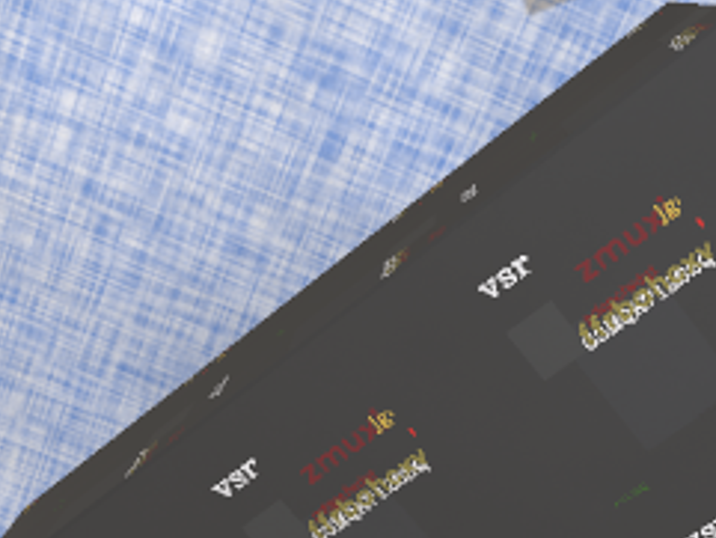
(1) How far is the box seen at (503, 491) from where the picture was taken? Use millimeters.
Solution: Looks like 178 mm.
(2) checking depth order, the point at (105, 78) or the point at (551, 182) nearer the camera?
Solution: The point at (551, 182) is nearer the lens.
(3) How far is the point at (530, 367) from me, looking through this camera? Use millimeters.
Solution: About 172 mm.
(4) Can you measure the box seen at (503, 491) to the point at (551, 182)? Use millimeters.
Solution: They're about 52 mm apart.
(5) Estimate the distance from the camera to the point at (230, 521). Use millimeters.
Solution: 183 mm from the camera.
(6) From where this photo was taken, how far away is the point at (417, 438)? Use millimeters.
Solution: Looks like 177 mm.
